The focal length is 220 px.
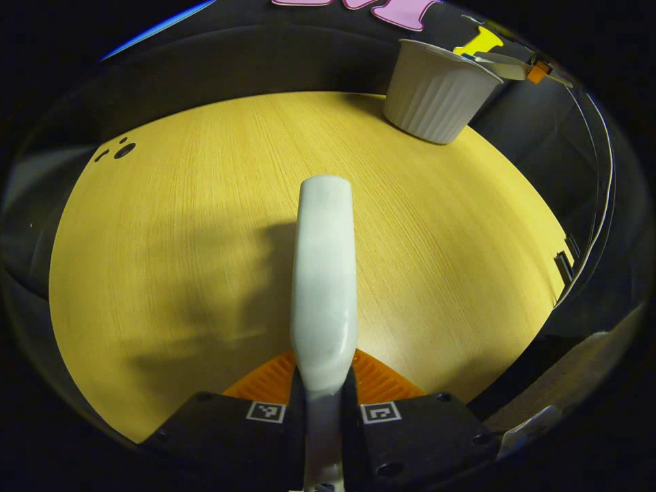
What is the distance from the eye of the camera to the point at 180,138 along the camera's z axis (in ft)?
0.88

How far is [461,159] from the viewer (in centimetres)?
36.5

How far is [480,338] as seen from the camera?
19.8 centimetres

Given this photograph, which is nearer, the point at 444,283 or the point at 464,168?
the point at 444,283

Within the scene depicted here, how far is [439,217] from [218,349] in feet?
1.02

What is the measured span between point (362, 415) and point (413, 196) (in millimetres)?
284

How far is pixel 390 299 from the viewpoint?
205 millimetres

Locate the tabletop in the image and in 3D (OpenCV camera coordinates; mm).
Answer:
(171, 225), at (-173, -27, 197)

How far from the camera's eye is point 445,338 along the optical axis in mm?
193

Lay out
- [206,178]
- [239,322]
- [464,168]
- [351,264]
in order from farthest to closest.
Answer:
[464,168] → [206,178] → [239,322] → [351,264]

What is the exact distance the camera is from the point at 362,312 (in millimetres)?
196

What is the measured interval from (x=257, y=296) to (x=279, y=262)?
0.04m

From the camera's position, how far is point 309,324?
10.1 centimetres

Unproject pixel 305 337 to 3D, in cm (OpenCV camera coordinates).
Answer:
(-1.1, 5.1, 9.9)

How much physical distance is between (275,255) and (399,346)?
0.16 meters

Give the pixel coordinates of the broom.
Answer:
[325,273]

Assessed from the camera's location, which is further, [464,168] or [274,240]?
[464,168]

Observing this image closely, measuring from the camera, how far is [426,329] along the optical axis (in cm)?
19.5

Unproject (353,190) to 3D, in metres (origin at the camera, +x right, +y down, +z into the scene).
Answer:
(0.032, -0.078, 0.264)
